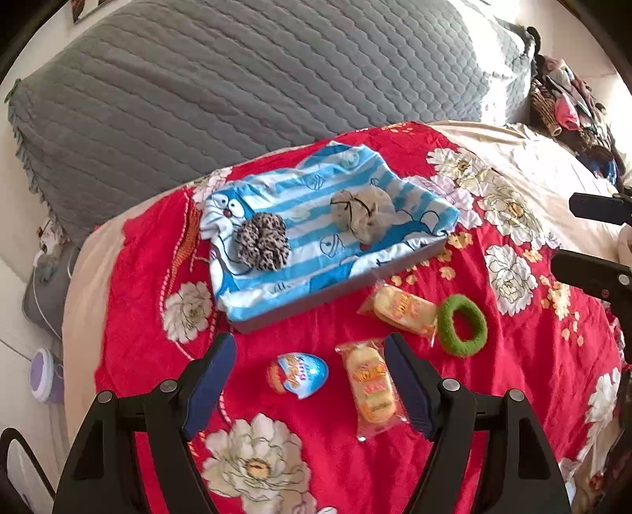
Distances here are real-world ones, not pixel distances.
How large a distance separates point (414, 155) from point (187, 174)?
0.54 meters

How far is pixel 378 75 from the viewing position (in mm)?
507

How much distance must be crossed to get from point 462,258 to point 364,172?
225 millimetres

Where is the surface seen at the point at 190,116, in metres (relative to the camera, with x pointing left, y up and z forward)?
(0.288, 0.362, 0.437)

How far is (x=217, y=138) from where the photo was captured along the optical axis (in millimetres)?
503

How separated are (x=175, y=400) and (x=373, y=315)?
23.9 cm

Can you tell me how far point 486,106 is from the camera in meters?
0.65

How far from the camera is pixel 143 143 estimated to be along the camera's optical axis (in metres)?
0.42

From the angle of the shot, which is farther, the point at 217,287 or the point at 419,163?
the point at 419,163

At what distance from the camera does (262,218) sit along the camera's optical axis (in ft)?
1.17

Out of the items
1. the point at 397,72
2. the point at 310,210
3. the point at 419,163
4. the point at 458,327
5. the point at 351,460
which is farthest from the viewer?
the point at 397,72

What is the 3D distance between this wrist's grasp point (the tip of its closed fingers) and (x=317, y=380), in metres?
0.13

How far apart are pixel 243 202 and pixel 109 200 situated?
0.44 metres

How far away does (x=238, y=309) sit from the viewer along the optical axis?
0.26m

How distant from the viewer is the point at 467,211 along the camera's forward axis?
13.44 inches

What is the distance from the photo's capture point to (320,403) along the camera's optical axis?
23.7cm

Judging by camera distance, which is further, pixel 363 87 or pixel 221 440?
pixel 363 87

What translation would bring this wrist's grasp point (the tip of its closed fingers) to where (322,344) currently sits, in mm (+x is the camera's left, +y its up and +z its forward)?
(-12, -50, 145)

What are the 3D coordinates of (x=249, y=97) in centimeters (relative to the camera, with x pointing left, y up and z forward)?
(15.2, 41.0, 45.9)

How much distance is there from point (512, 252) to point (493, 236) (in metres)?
0.04

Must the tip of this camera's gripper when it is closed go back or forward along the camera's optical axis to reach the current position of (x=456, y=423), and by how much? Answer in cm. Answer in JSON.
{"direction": "back", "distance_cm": 7.9}

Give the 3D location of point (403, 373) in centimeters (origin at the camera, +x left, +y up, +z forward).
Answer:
(-3.7, -4.1, 8.8)

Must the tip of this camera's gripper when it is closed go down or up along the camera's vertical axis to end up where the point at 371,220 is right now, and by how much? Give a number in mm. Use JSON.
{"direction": "up", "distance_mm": 105}

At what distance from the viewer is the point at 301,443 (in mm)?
212

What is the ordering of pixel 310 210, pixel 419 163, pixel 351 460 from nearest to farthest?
pixel 351 460 → pixel 310 210 → pixel 419 163

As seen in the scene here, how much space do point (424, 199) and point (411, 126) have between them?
1.228ft

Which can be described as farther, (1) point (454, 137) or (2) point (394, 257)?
(1) point (454, 137)
